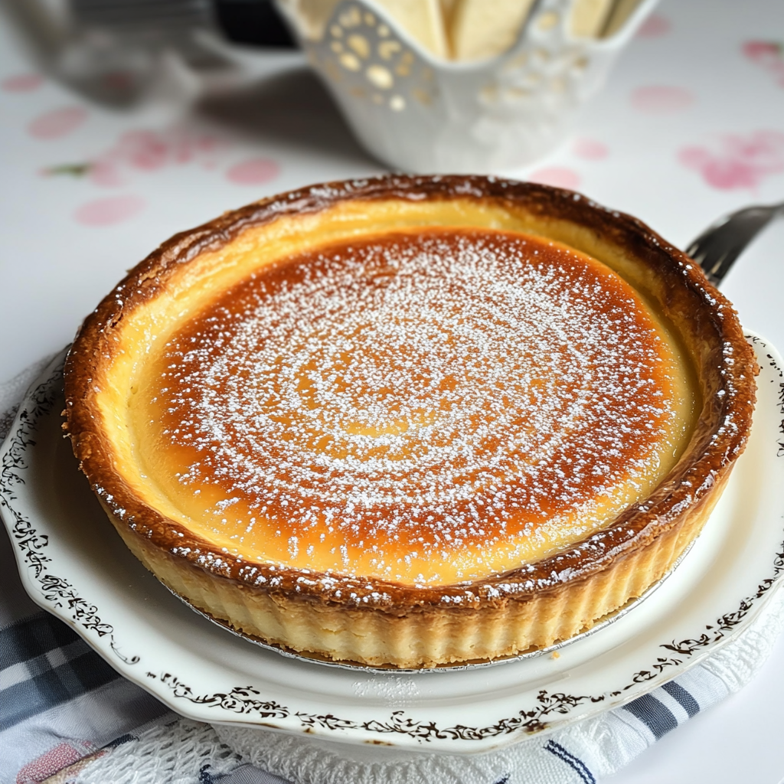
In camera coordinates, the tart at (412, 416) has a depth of 19.0 in.
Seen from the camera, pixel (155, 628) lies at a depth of 17.7 in.
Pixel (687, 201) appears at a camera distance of 27.7 in.
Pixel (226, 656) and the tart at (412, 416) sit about 4.0 in from each other.
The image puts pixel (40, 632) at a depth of 18.9 in.
